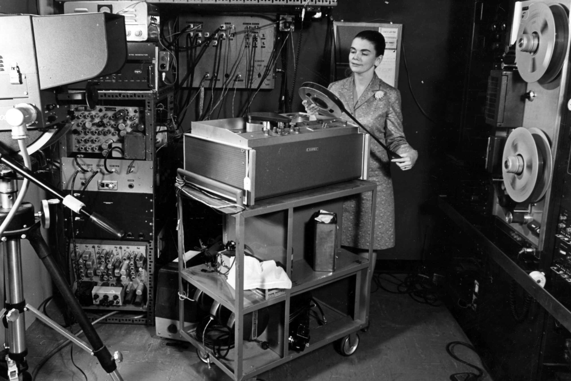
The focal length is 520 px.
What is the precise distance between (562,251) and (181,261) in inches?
62.6

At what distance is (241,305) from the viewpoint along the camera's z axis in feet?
6.79

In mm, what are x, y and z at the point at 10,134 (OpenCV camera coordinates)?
(-897, -182, 1681)

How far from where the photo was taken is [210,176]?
7.29 ft

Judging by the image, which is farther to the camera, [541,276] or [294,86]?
[294,86]

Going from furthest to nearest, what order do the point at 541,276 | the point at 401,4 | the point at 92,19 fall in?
the point at 401,4 > the point at 541,276 > the point at 92,19

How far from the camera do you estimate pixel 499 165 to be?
2.40 metres

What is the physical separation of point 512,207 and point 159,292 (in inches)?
68.9

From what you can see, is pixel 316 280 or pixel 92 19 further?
pixel 316 280

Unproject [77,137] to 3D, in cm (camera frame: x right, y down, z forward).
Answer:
(-112, -29, 277)

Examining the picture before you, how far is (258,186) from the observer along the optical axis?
205cm

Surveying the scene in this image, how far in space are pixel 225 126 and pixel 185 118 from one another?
131 centimetres

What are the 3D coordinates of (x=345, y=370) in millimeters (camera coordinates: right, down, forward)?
(291, 876, 2512)

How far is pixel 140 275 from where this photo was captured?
2.91 meters

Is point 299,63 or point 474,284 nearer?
point 474,284

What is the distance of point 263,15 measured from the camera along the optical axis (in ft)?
10.7

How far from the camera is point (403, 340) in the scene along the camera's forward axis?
281 centimetres

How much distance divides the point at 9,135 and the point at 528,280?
78.0 inches

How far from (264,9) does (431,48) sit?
3.77 feet

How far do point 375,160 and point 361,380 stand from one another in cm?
115

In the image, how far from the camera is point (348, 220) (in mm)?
2838

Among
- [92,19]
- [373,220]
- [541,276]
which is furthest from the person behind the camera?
[373,220]

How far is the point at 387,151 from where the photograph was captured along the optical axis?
284cm
